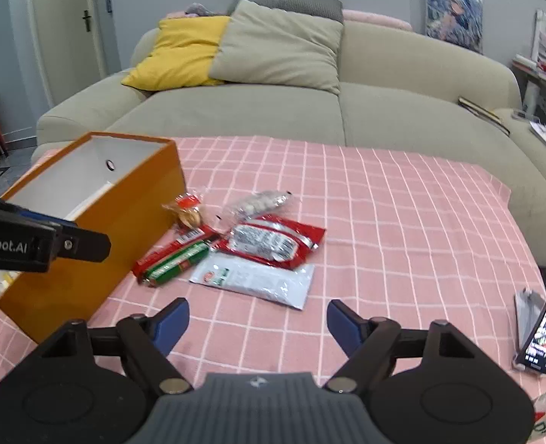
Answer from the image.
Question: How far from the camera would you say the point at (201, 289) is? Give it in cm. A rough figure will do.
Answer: That's 32 cm.

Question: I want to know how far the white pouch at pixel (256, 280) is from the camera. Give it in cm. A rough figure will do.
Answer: Somewhere near 32 cm.

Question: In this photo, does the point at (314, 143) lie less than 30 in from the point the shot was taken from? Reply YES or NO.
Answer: YES

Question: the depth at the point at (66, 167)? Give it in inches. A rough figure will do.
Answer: Roughly 15 in.

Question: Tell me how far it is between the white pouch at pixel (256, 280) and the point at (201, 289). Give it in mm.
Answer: That's roughly 67 mm.

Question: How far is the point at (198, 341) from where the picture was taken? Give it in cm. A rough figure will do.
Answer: Somewhere near 27 cm.

